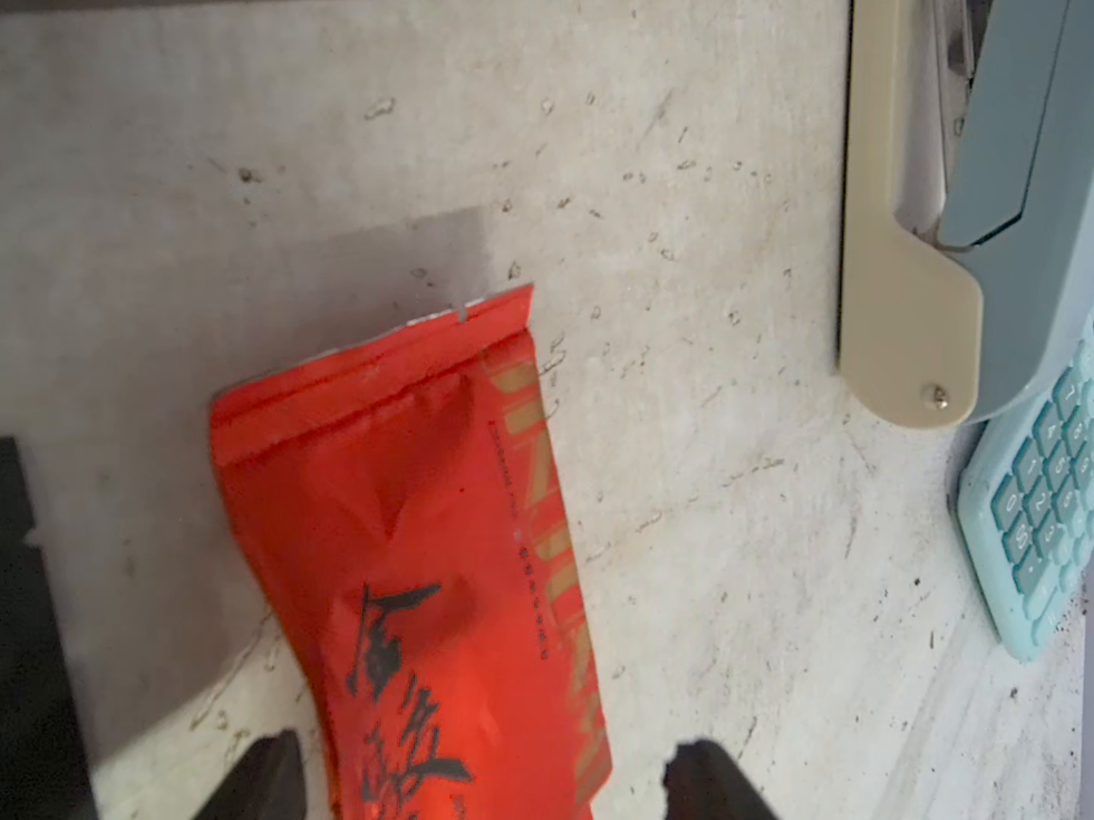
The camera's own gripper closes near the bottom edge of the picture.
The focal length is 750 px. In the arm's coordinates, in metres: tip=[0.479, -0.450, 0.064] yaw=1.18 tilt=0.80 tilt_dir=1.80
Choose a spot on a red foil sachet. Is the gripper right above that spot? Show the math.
Red foil sachet: pixel (425, 601)
Where the gripper would land: (431, 736)
Offset right in the picture ~ -0.001 m
Offset up in the picture ~ 0.017 m
Picture right, in the arm's axes = (cos(yaw), sin(yaw)) = (cos(1.18), sin(1.18)) = (0.381, 0.925)
Picture up, in the arm's axes = (-sin(yaw), cos(yaw)) = (-0.925, 0.381)
Move = offset right * picture right + offset up * picture up = -0.001 * (0.381, 0.925) + 0.017 * (-0.925, 0.381) = (-0.016, 0.006) m
Target = tip + move = (0.479, -0.450) + (-0.016, 0.006) = (0.463, -0.444) m
Distance to move = sqrt((-0.016)**2 + 0.006**2) = 0.017 m
Lined up (within 0.02 m)? 0.017 < 0.02, so yes
